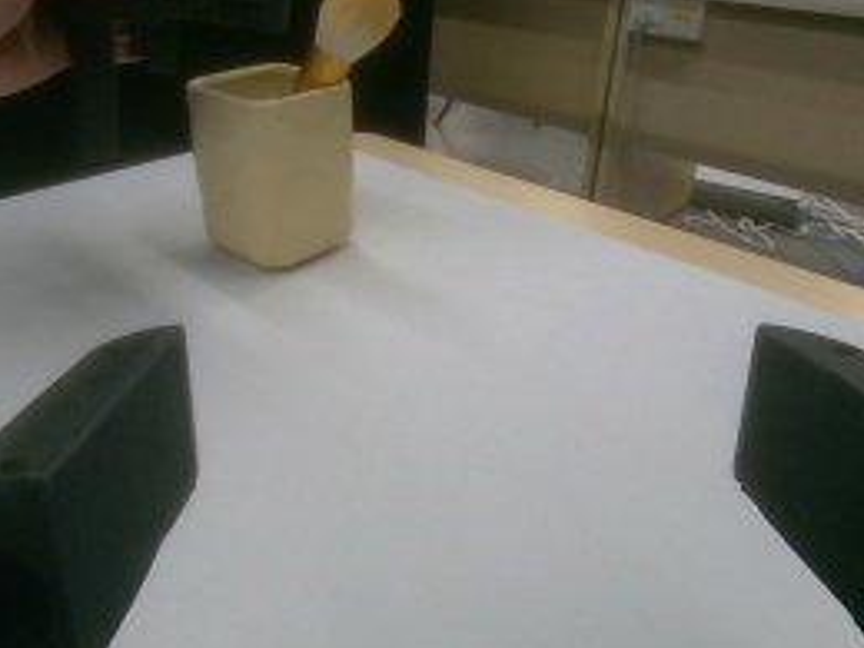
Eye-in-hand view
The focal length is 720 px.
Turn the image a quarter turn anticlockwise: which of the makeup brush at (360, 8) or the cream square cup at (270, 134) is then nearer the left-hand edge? The makeup brush
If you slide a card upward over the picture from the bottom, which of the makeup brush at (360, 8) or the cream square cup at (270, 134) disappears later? The makeup brush
